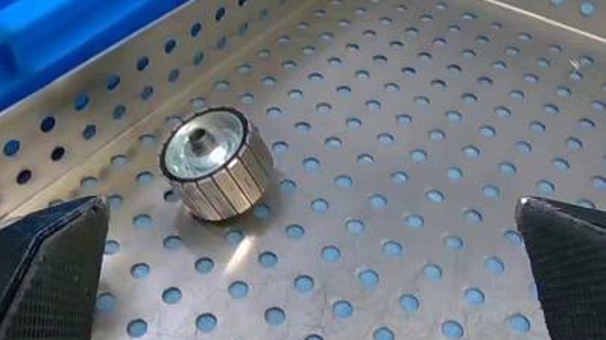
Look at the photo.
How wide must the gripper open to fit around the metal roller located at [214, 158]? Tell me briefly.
I'd put it at 3.3 cm.
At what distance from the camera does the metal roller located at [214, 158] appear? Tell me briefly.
I'd estimate 20.0 cm.
